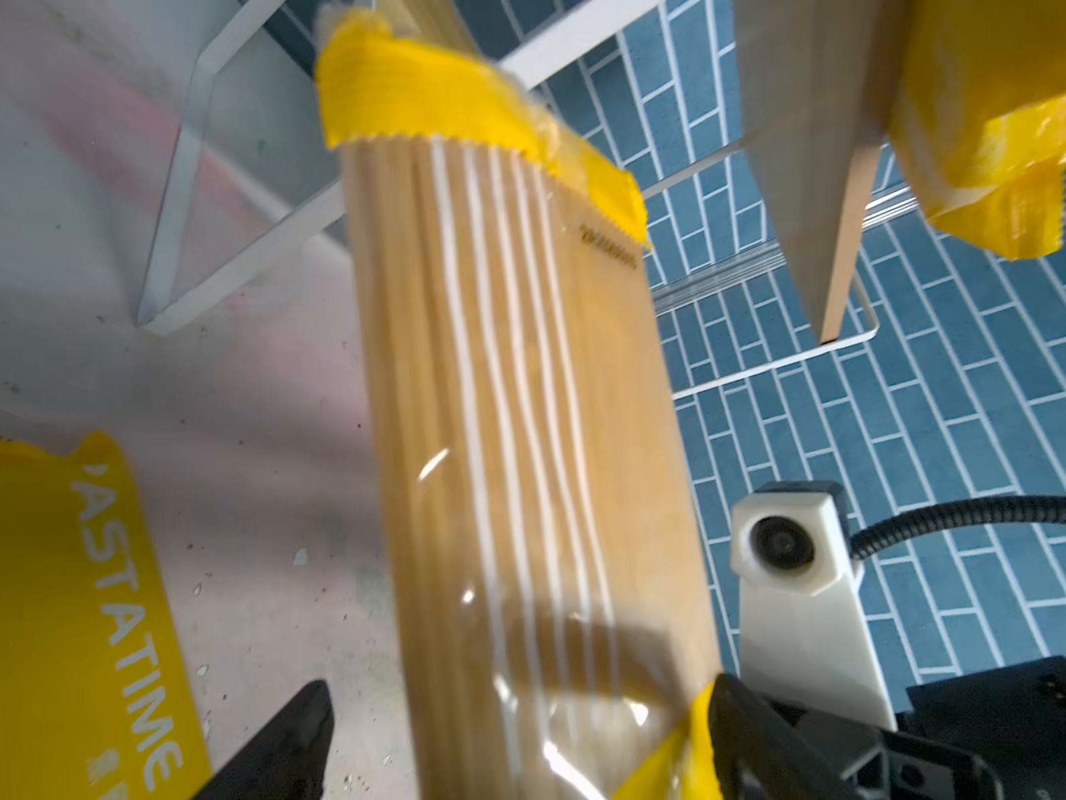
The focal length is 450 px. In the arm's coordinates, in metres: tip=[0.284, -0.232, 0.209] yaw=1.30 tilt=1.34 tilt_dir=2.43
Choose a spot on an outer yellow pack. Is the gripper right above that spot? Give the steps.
Outer yellow pack: pixel (44, 701)
Spot straight below the gripper: (93, 734)
Offset right in the image ≈ -0.019 m
Offset up in the image ≈ 0.008 m
Image right, in the arm's axes = (cos(yaw), sin(yaw)) = (cos(1.30), sin(1.30)) = (0.267, 0.964)
Image up, in the arm's axes = (-sin(yaw), cos(yaw)) = (-0.964, 0.267)
Move = offset right × image right + offset up × image up = -0.019 × (0.267, 0.964) + 0.008 × (-0.964, 0.267) = (-0.013, -0.016) m
Goal = tip + move = (0.284, -0.232) + (-0.013, -0.016) = (0.271, -0.248) m
Distance to move = √((-0.013)² + (-0.016)²) = 0.021 m
Lined up (within 0.02 m)? 0.021 ≥ 0.02, so no
